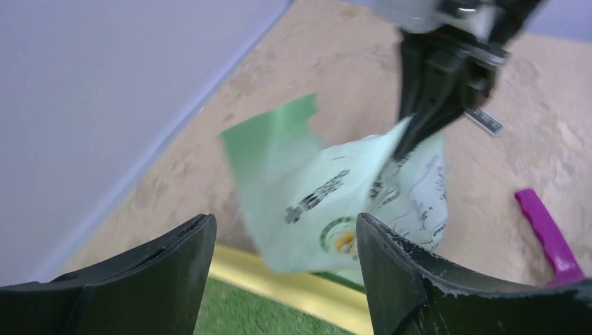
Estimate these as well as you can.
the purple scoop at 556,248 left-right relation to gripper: Right
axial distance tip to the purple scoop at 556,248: 3 in
